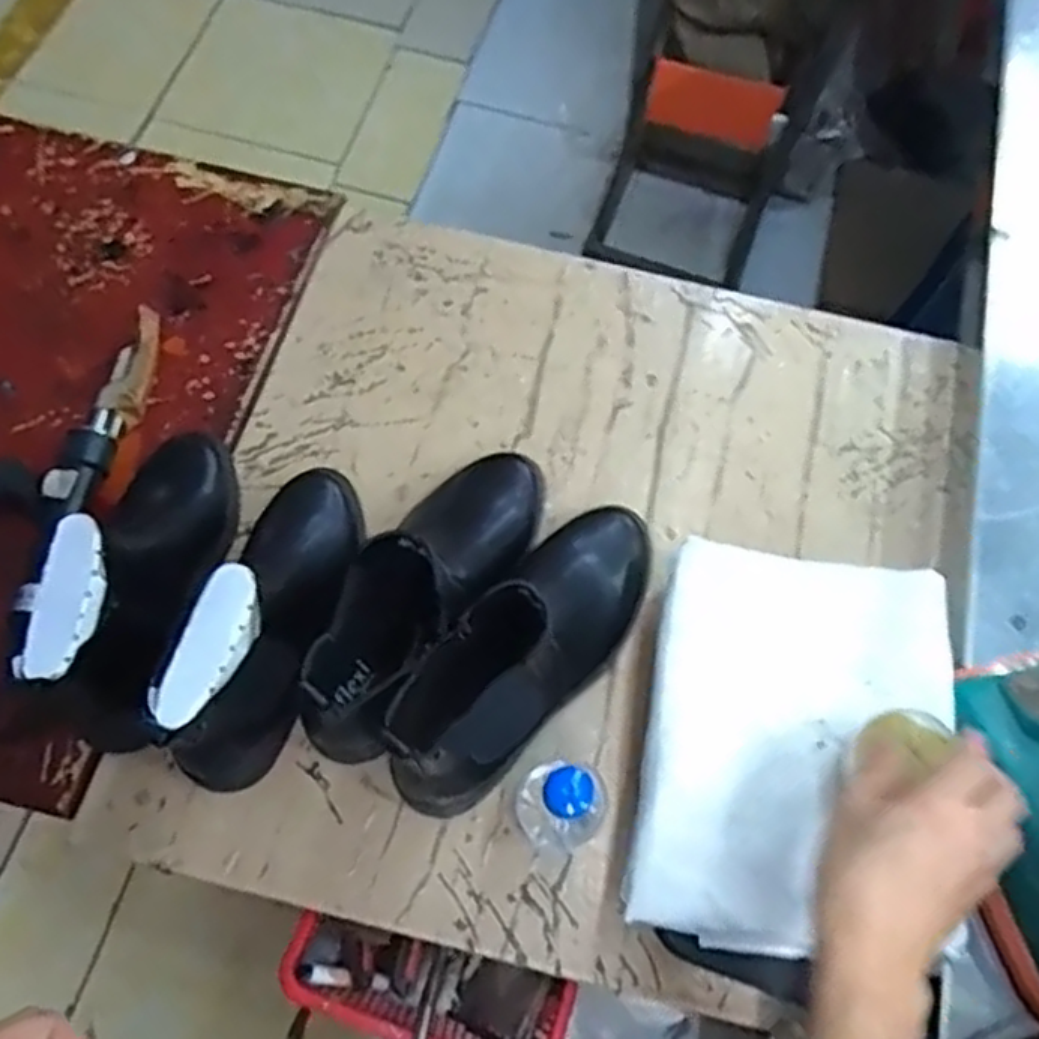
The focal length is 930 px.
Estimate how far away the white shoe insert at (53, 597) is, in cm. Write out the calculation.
Edges: (88, 514), (22, 681)
Actual size ≈ 10.5 cm
Size in the image = √((88 - 22)² + (681 - 514)²) = 180 px
Depth = focal length · actual size / size in the image = 930 · 10.5 / 180 = 54.2 cm
